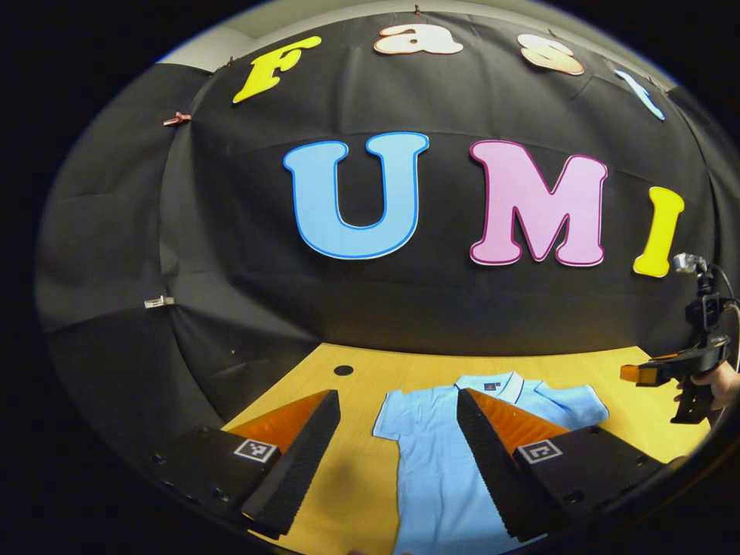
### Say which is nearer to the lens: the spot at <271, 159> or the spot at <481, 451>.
spot at <481, 451>

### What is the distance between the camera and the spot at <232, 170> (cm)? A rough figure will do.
55

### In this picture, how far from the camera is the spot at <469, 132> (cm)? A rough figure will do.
40

